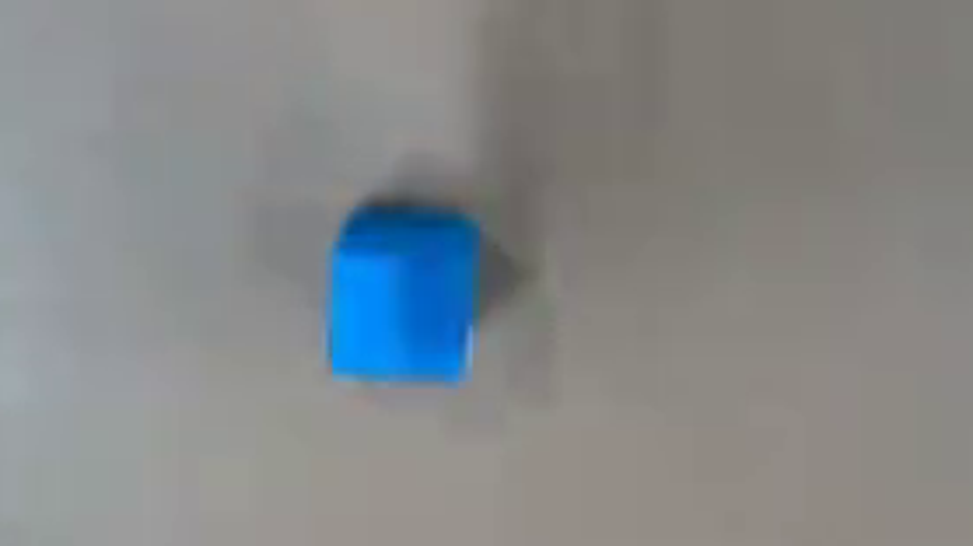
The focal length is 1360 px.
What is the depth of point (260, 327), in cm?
21.4
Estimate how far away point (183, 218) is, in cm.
21.0
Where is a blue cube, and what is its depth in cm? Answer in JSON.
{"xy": [404, 260], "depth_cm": 19.2}
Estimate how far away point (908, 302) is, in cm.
21.1
